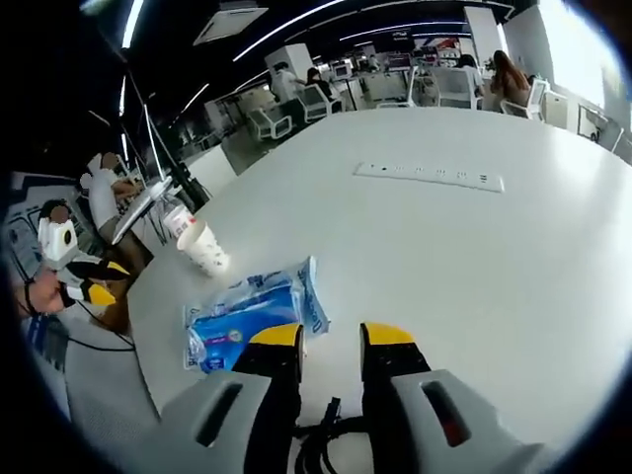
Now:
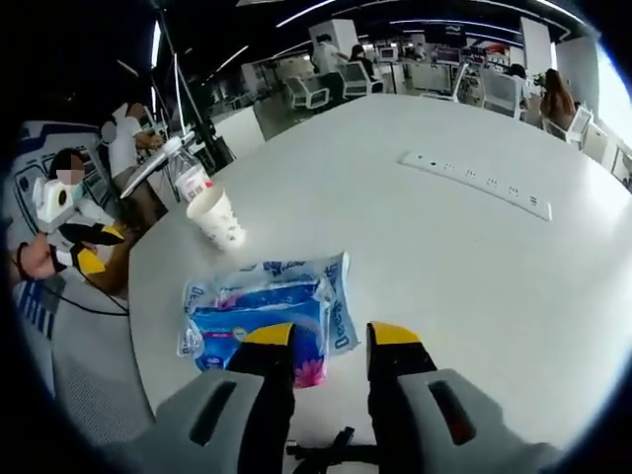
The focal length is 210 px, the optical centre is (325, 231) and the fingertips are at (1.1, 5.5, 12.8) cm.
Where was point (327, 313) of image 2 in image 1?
[298, 300]
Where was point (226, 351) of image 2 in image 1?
[226, 352]
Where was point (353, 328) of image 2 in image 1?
[322, 312]
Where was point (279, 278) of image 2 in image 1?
[262, 288]
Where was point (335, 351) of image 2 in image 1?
[312, 334]
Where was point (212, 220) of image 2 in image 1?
[200, 249]
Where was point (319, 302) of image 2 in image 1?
[291, 293]
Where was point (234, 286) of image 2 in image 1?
[225, 301]
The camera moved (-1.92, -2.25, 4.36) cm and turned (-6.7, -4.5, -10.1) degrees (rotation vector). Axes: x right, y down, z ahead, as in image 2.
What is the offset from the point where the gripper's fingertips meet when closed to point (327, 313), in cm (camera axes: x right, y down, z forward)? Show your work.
Same point in image 1: (298, 300)
Lens distortion: small
Corrected for the turn = (298, 300) rotated by (6.7, 4.5, 10.1) degrees = (306, 269)
Disparity in y = 269 - 313 = -44 px
Pixels from centre = 269 - 231 = 38 px
Depth = (focal length * move down - pixels from centre * move ahead) / disparity = (210 * (-2.25) - 38 * 4.36) / (-44) = (-472.5 - 165.68) / (-44) = -638.18 / (-44) = 14.5 cm
Right of the camera: about 0.2 cm
Down from the camera: about 6.0 cm
From the fingertips = (right, down, depth) - fingertips = (0.2, 6.0, 14.5) - (1.1, 5.5, 12.8) = (-0.9, 0.5, 1.7) cm
If I closed now, would that point be between the fingertips? no
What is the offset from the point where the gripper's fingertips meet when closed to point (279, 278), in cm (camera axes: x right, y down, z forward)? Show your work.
Same point in image 1: (262, 288)
Lens distortion: small
Corrected for the turn = (262, 288) rotated by (6.7, 4.5, 10.1) degrees = (274, 252)
Disparity in y = 252 - 278 = -26 px
Pixels from centre = 252 - 231 = 21 px
Depth = (focal length * move down - pixels from centre * move ahead) / disparity = (210 * (-2.25) - 21 * 4.36) / (-26) = (-472.5 - 91.56) / (-26) = -564.06 / (-26) = 21.7 cm
Right of the camera: about -4.8 cm
Down from the camera: about 5.1 cm
From the fingertips = (right, down, depth) - fingertips = (-4.8, 5.1, 21.7) - (1.1, 5.5, 12.8) = (-5.9, -0.4, 8.9) cm
If I closed now, would that point be between the fingertips? no
